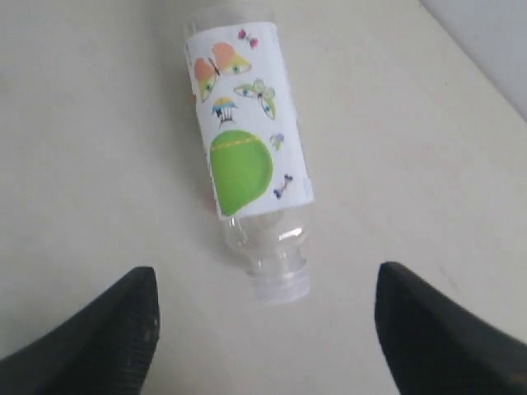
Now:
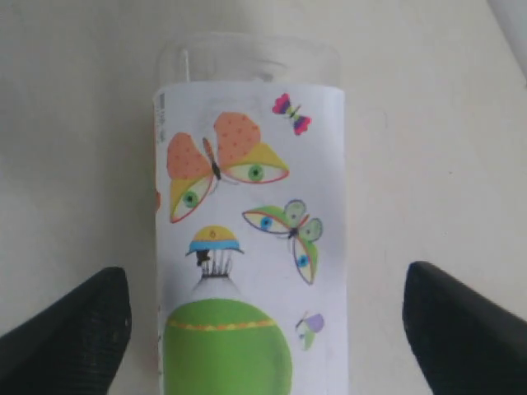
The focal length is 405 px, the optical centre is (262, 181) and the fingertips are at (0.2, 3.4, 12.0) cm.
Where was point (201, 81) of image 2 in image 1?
[202, 31]
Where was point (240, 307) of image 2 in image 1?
[240, 132]
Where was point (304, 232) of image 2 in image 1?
[265, 94]
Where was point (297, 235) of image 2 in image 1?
[262, 96]
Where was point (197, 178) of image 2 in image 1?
[209, 76]
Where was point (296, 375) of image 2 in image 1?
[275, 162]
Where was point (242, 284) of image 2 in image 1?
[239, 122]
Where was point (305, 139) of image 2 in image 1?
[257, 49]
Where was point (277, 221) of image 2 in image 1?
[251, 91]
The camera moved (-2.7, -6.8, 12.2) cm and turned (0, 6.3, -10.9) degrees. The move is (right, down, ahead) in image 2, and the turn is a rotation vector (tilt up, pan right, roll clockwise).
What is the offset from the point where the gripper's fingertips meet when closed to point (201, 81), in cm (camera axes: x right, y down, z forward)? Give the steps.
Match in image 1: (202, 31)
Lens distortion: small
Corrected for the turn = (202, 31) rotated by (0, -6.3, 10.9) degrees = (186, 15)
Parallax in y = 15 - 81 = -66 px
Pixels from centre = 15 - 181 = -166 px
Depth = (focal length * move down - pixels from centre * move ahead) / parallax = (405 * (-6.8) - (-166) * 12.2) / (-66) = (-2754 - (-2025.2)) / (-66) = -728.8 / (-66) = 11.0 cm
Right of the camera = (x - centre x) * depth / focal length = (201 - 262) * 11.0 / 405 = -1.7 cm
Down from the camera = (y - centre y) * depth / focal length = (81 - 181) * 11.0 / 405 = -2.7 cm
From the fingertips = (right, down, depth) - fingertips = (-1.7, -2.7, 11.0) - (0.2, 3.4, 12.0) = (-1.9, -6.1, -1.0) cm
Between the fingers? no
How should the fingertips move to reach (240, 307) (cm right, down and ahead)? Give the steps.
Match in image 1: (240, 132)
Lens distortion: small
Corrected for the turn = (240, 132) rotated by (0, -6.3, 10.9) degrees = (205, 124)
Parallax in y = 124 - 307 = -183 px
Pixels from centre = 124 - 181 = -57 px
Depth = (focal length * move down - pixels from centre * move ahead) / parallax = (405 * (-6.8) - (-57) * 12.2) / (-183) = (-2754 - (-695.4)) / (-183) = -2058.6 / (-183) = 11.2 cm
Right of the camera = (x - centre x) * depth / focal length = (240 - 262) * 11.2 / 405 = -0.6 cm
Down from the camera = (y - centre y) * depth / focal length = (307 - 181) * 11.2 / 405 = 3.5 cm
From the fingertips = (right, down, depth) - fingertips = (-0.6, 3.5, 11.2) - (0.2, 3.4, 12.0) = (-0.8, 0.1, -0.8) cm
Between the fingers? yes
